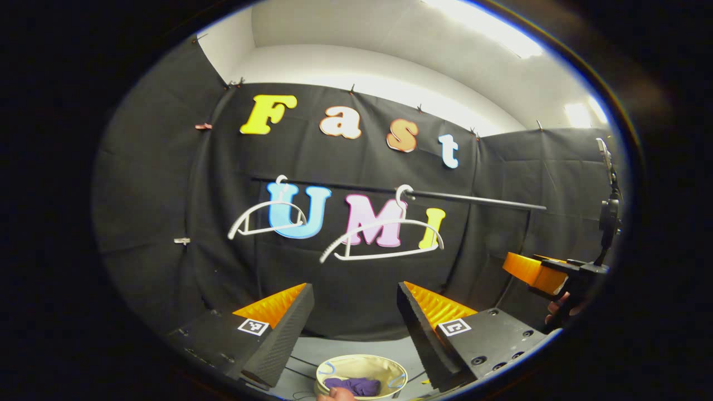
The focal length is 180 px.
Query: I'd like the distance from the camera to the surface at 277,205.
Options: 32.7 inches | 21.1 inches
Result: 32.7 inches
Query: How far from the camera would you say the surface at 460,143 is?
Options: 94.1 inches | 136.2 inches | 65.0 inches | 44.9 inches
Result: 44.9 inches
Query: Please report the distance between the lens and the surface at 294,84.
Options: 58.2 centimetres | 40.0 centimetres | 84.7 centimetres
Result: 84.7 centimetres
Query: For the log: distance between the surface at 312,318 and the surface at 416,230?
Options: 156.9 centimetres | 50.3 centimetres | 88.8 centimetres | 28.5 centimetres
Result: 88.8 centimetres
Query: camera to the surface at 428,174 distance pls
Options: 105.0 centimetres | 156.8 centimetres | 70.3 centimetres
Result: 105.0 centimetres
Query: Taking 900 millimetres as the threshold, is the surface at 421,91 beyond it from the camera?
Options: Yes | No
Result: Yes
